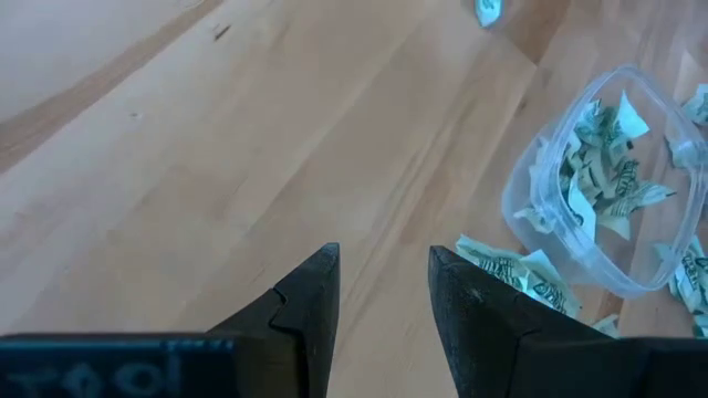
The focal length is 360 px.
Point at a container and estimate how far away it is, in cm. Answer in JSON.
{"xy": [591, 263], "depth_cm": 17.5}
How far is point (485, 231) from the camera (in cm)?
21.3
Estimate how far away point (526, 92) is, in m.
0.259
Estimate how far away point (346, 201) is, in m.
0.187
